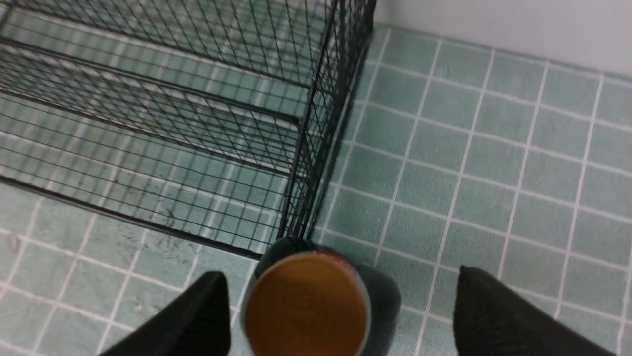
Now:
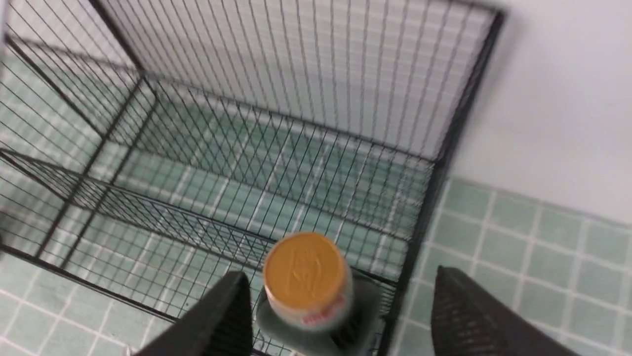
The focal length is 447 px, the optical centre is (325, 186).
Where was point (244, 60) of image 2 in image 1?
out of view
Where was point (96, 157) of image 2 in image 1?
out of view
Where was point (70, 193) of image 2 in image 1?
out of view
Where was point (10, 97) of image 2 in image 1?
out of view
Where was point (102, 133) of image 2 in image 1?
out of view
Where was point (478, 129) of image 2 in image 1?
out of view
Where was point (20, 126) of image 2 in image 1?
out of view
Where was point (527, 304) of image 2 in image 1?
[474, 163]
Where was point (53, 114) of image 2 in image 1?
out of view
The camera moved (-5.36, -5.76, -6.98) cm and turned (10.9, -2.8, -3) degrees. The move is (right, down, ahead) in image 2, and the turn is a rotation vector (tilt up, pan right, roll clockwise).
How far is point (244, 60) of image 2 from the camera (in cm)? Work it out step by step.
Match in image 1: out of view, so can't triangulate
Depth: about 45.6 cm
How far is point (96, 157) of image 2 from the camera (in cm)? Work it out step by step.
Match in image 1: out of view, so can't triangulate
Depth: about 60.0 cm
